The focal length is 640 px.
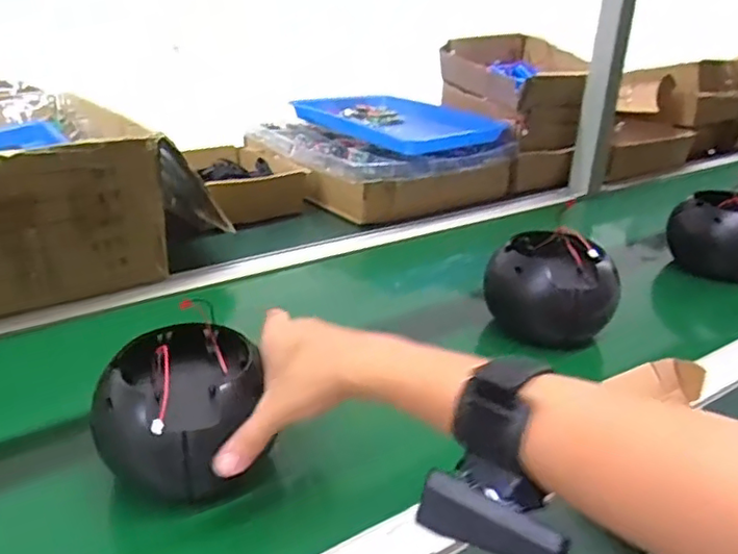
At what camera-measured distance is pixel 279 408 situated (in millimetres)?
370

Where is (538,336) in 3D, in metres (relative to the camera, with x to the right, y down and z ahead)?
(0.170, 0.060, 0.654)

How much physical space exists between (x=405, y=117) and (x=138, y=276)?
25.46 inches

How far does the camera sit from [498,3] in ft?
4.358

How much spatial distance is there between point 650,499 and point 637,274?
0.711 m

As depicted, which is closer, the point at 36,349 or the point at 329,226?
the point at 36,349

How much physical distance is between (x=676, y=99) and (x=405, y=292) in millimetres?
737

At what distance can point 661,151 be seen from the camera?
4.601ft

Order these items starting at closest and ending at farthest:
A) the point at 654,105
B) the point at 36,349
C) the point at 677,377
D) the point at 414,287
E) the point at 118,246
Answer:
1. the point at 677,377
2. the point at 118,246
3. the point at 36,349
4. the point at 414,287
5. the point at 654,105

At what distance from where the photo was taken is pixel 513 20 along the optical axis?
1.312 metres

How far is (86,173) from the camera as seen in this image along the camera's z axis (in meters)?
0.653

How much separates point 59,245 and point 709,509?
2.028ft

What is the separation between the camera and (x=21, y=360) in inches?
31.01

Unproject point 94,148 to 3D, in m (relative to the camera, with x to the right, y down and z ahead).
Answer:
(-0.286, -0.134, 0.652)

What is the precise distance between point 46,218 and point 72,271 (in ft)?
0.213

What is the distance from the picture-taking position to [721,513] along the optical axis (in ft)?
0.816

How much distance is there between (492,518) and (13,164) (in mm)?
550

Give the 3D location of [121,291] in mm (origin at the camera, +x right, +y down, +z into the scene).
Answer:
(-288, 16, 730)

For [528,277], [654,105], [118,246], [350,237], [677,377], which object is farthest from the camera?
[654,105]

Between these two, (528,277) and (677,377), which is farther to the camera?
(528,277)

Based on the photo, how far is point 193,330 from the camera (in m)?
0.493

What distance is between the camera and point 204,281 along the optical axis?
0.808m

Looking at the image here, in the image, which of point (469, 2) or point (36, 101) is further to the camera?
point (469, 2)
